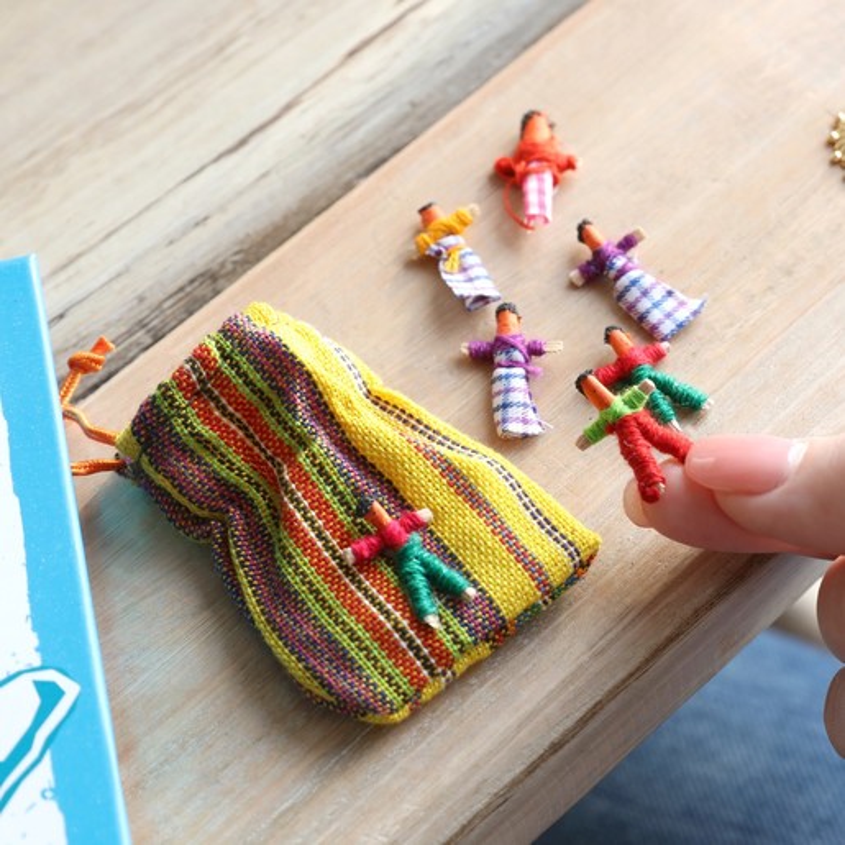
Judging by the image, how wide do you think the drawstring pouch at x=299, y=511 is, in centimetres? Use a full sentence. From the image, the width of the drawstring pouch at x=299, y=511 is estimated at 3.5 cm.
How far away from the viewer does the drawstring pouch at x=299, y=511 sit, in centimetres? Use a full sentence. The range from the camera to the drawstring pouch at x=299, y=511 is 22.5 cm.
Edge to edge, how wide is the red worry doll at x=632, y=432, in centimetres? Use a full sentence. To fit around the red worry doll at x=632, y=432, the fingers should spread 1.0 cm.
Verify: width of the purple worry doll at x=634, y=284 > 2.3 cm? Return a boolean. false
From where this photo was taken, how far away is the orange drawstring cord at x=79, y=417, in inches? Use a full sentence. The distance between the lens and the orange drawstring cord at x=79, y=417 is 9.6 in.
